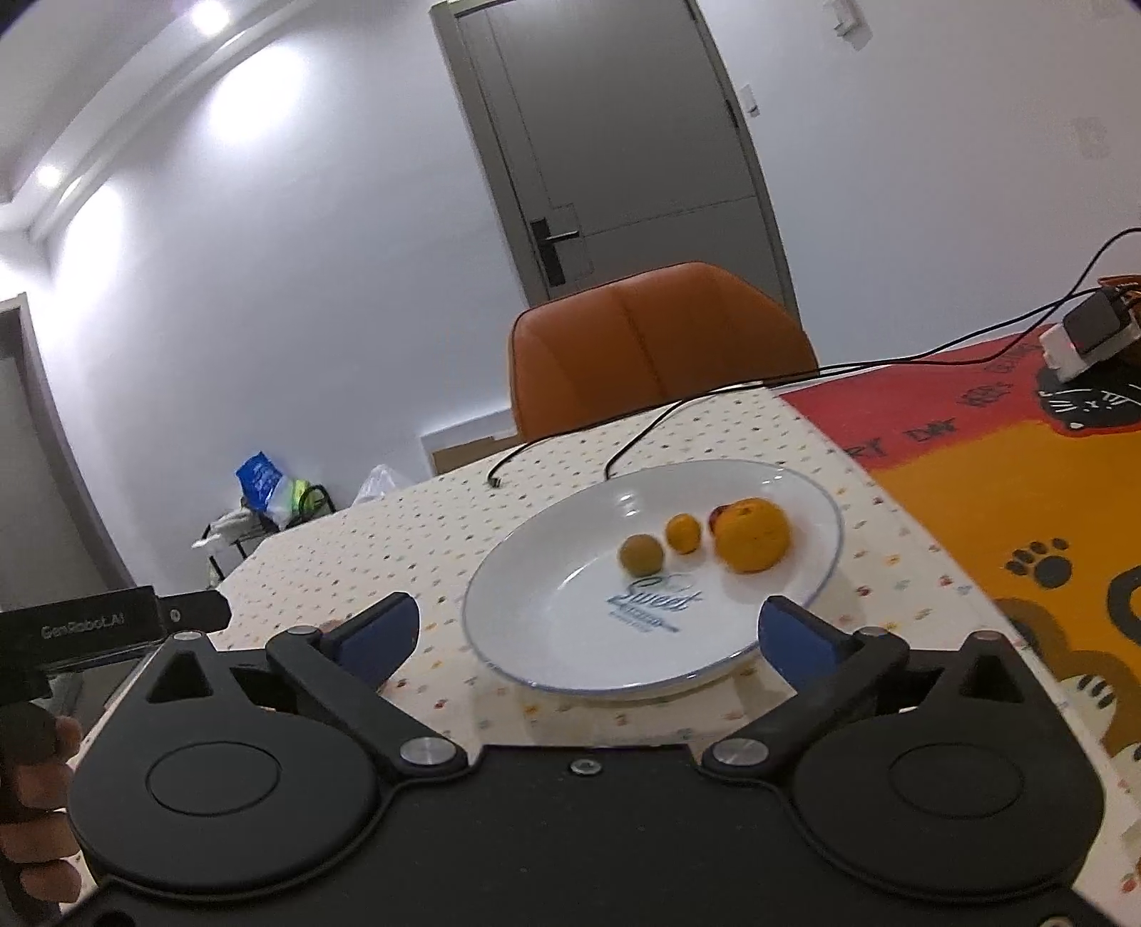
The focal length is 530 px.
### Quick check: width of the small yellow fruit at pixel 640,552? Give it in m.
0.026 meters wide.

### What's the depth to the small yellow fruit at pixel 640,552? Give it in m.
Roughly 0.312 meters.

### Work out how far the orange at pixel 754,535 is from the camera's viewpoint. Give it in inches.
Roughly 10.8 inches from the viewpoint.

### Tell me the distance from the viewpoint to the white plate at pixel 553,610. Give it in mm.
Somewhere near 311 millimeters.

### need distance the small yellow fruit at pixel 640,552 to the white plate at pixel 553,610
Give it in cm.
Close to 6.2 centimeters.

